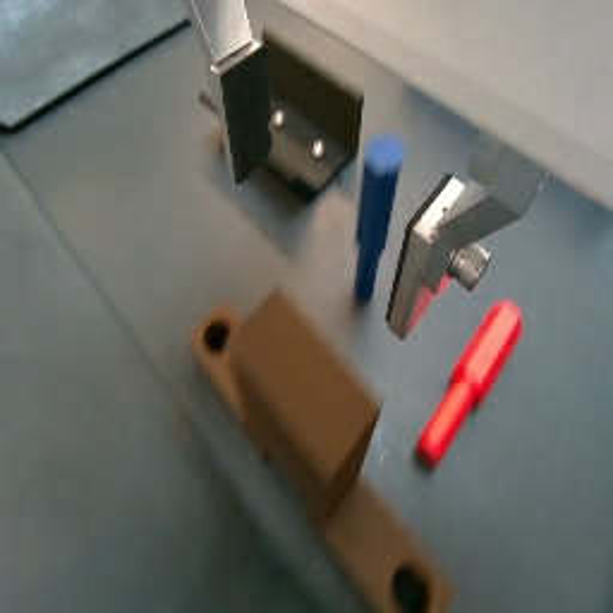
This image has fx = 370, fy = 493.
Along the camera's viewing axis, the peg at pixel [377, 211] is 21.7cm out.
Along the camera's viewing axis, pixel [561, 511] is 21.9cm out.
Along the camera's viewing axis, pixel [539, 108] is 6.1cm out.
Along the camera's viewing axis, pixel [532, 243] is 30.4cm out.
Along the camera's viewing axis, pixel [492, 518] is 21.8cm out.
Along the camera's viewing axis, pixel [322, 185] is 32.5cm out.
